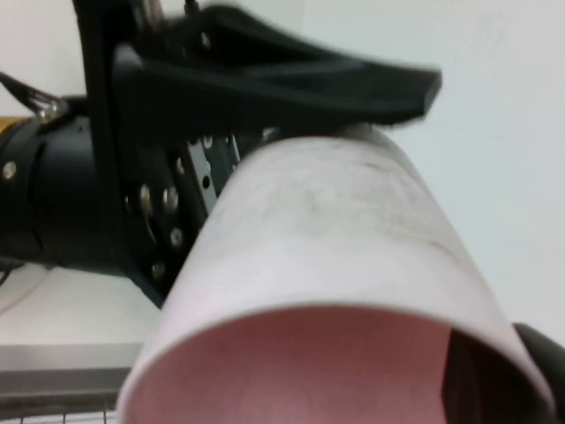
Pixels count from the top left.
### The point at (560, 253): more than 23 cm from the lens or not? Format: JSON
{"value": true}

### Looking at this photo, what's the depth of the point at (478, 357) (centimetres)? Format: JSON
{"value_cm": 9.6}

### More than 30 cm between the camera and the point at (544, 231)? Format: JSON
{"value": true}

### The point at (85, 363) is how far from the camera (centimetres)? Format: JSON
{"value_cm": 66.9}

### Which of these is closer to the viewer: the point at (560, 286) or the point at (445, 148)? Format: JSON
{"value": "point at (560, 286)"}

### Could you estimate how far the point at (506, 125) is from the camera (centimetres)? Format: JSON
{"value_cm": 60.8}

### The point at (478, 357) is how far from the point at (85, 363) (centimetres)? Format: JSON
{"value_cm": 65.4}

